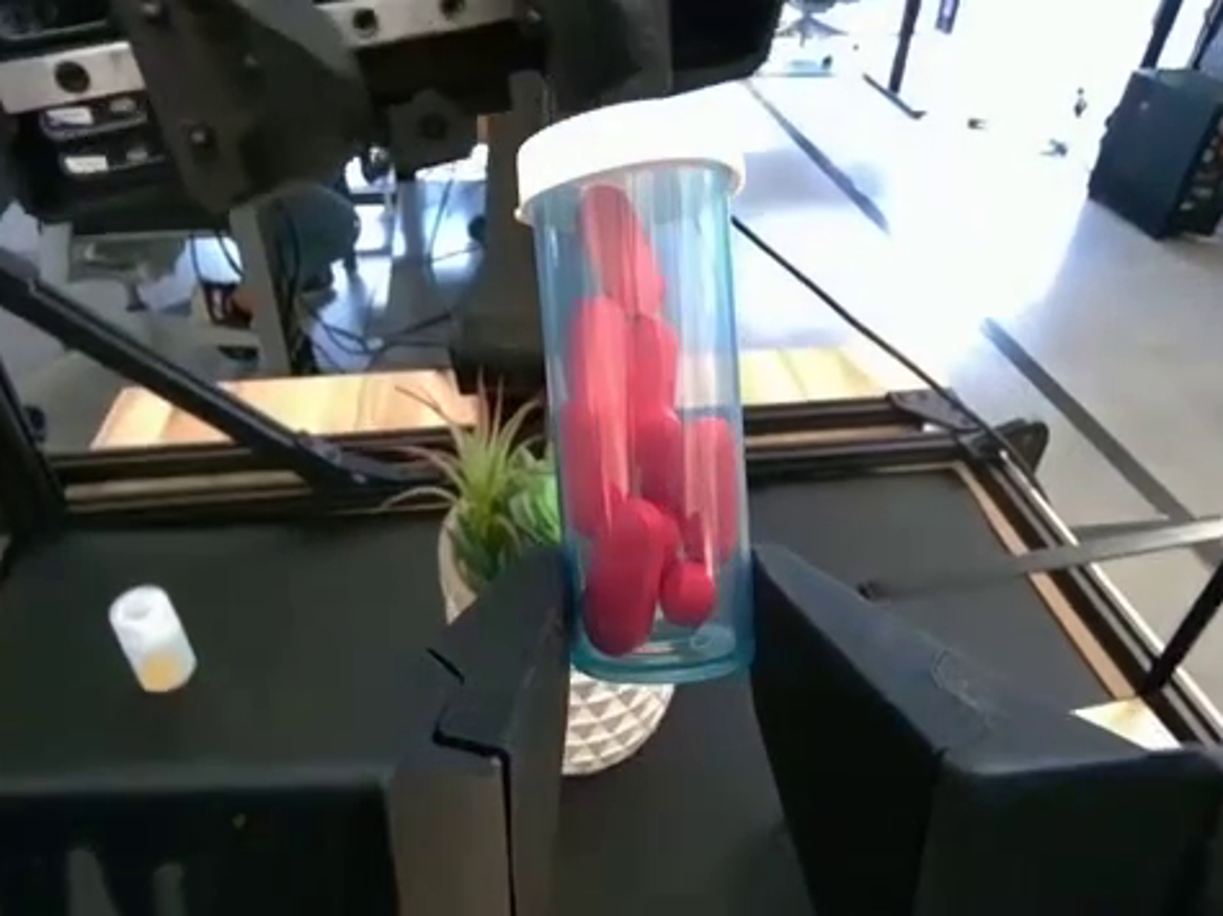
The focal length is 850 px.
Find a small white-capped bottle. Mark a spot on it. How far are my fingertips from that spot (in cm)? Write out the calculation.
Where the fingertips would meet: pixel (677, 597), depth ~ 10.9 cm
Small white-capped bottle: pixel (145, 620), depth ~ 48.2 cm
Forward = object depth - fingertip depth = 48.2 - 10.9 = 37.3 cm
Right of the fingertips ~ -26.9 cm
Down from the fingertips ~ 7.8 cm
Total distance = sqrt(forward**2 + right**2 + down**2) = sqrt(37.3**2 + (-26.9)**2 + 7.8**2) = 46.6 cm
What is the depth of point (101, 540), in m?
0.602
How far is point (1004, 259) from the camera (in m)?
3.143
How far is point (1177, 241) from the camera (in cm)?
330.3
